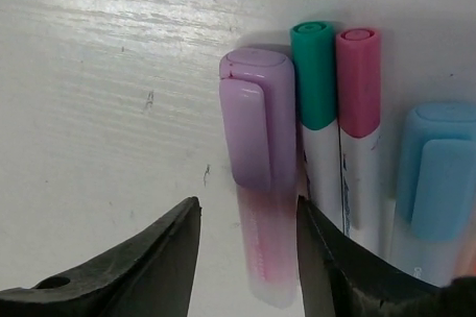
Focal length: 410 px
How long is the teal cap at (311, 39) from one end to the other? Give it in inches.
1.2 inches

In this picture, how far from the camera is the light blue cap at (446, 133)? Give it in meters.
0.116 meters

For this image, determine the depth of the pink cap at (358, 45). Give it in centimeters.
11.2 centimeters

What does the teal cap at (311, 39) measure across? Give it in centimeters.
1.1 centimeters

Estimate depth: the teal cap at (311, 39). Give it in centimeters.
11.3 centimeters

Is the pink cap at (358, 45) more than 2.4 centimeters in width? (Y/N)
N

